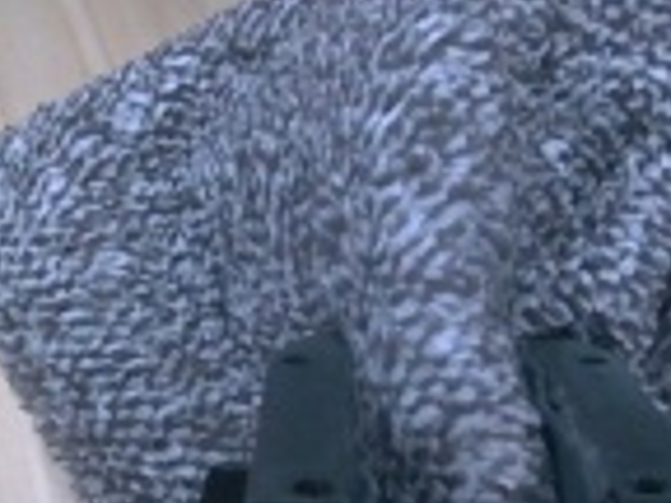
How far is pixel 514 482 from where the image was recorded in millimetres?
79

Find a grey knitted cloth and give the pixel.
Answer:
[412,174]

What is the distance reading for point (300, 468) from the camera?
0.073 metres

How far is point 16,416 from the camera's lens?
0.556 feet

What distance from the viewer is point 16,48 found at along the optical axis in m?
0.216
